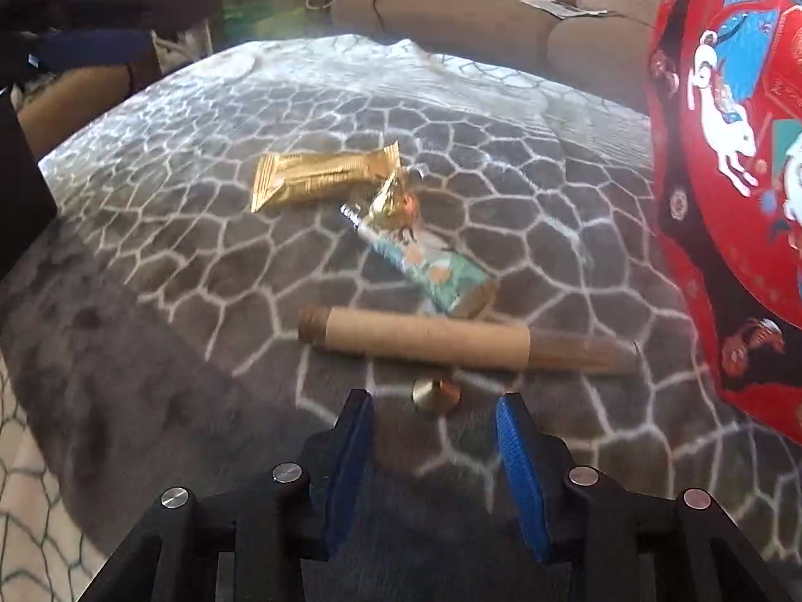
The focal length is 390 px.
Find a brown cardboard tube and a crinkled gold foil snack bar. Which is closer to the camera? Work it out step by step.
Brown cardboard tube: pixel (445, 340), depth ≈ 13.3 cm
Crinkled gold foil snack bar: pixel (325, 176), depth ≈ 18.7 cm
Compare the depths: 13.3 < 18.7
Closer: brown cardboard tube
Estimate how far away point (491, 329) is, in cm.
13.4
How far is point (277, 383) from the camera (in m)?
0.130
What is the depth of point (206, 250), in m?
0.171
